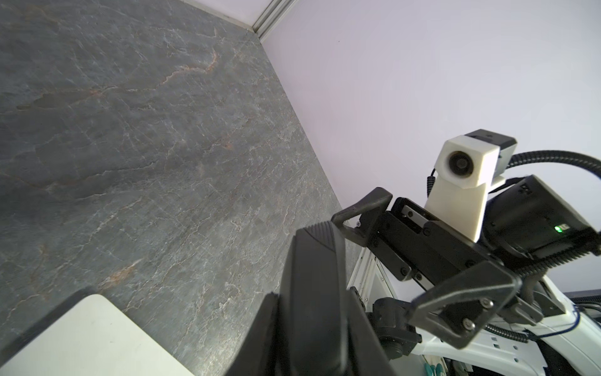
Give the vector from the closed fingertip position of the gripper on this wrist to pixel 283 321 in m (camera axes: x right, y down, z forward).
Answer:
(-0.006, -0.011, -0.030)

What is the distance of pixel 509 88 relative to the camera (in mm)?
484

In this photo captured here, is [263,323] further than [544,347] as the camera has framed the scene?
No

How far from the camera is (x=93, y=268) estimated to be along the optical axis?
206 millimetres

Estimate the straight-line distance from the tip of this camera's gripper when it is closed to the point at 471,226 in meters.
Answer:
0.143

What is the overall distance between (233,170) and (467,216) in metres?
0.338

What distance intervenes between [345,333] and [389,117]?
0.621 metres

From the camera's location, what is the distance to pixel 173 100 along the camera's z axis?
1.108 feet

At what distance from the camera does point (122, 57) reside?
299mm

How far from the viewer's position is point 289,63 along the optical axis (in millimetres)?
653

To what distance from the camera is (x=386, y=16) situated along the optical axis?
1.757 ft

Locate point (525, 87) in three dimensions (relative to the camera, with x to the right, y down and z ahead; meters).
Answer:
(0.500, -0.206, 0.473)

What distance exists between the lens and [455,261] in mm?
153

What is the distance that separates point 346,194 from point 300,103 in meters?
0.313

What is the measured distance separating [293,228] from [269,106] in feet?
0.982

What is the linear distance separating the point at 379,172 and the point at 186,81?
0.533 m

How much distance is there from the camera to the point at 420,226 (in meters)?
0.184

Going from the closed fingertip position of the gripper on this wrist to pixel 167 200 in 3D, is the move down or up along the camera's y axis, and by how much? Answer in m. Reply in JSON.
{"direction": "up", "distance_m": 0.032}

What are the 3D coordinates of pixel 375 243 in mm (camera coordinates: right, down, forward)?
(72, 55, 212)

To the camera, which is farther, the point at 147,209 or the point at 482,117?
the point at 482,117

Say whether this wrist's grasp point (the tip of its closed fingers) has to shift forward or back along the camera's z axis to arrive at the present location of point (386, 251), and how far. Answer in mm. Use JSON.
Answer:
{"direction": "forward", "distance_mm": 105}

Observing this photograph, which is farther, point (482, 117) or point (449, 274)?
point (482, 117)

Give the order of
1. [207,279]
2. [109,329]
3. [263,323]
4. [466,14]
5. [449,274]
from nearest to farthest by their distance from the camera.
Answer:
[263,323]
[449,274]
[109,329]
[207,279]
[466,14]

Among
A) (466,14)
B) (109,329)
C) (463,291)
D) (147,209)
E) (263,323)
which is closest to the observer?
(263,323)

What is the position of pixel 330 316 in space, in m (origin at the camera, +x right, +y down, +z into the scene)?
(0.008, 0.036, 0.063)

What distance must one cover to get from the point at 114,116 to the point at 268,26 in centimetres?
55.6

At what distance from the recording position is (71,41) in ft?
0.845
